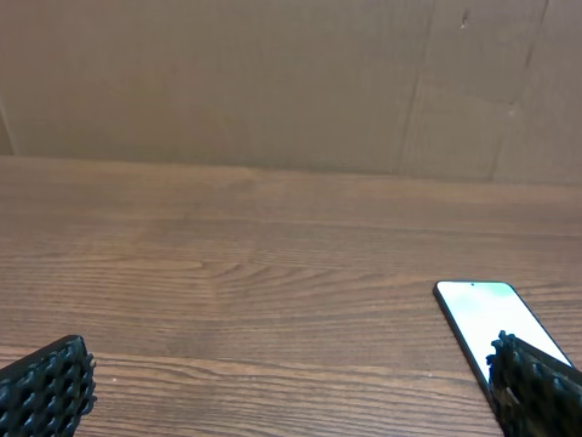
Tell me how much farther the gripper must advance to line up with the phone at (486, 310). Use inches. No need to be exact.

8

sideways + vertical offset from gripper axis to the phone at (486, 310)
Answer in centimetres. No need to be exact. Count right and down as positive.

(18, 15)

